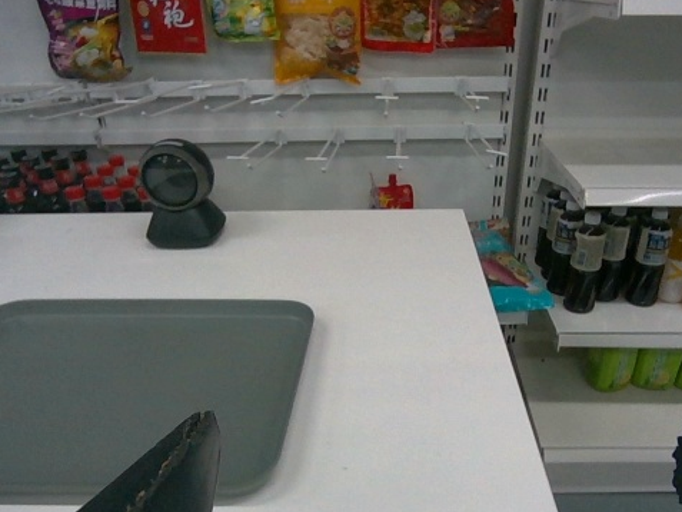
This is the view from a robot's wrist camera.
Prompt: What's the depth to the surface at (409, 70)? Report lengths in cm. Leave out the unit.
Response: 118.9

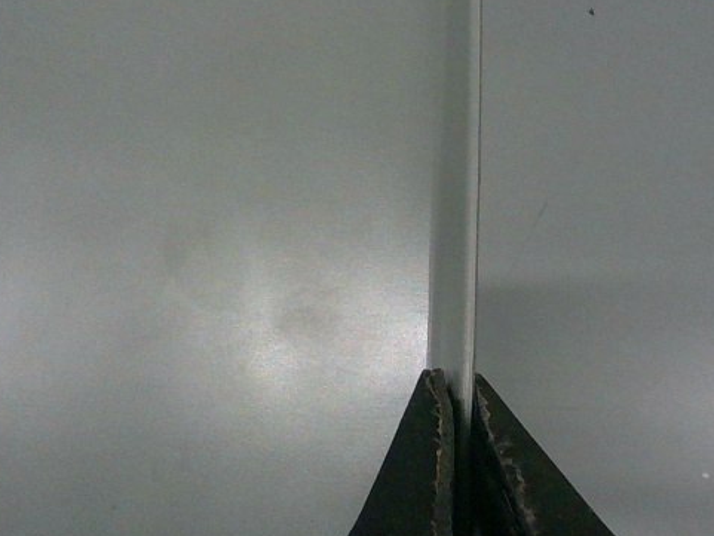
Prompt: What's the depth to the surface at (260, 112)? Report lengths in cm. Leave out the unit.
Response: 12.9

